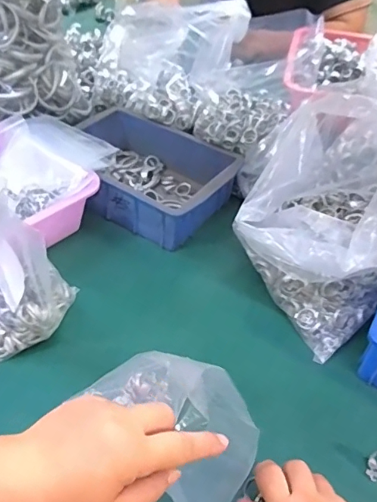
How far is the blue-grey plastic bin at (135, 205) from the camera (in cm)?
69.2
